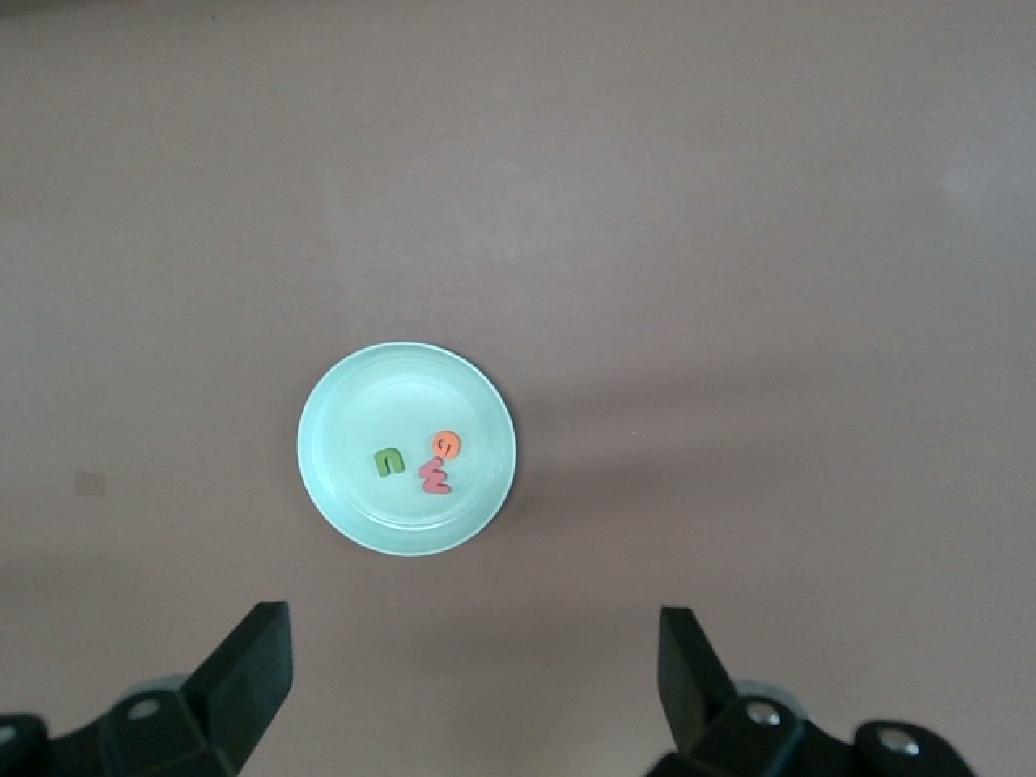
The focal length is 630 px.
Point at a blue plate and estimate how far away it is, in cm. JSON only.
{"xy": [390, 416], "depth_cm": 58.4}
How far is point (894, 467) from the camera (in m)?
0.579
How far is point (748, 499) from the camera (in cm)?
58.7
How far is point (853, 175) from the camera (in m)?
0.547
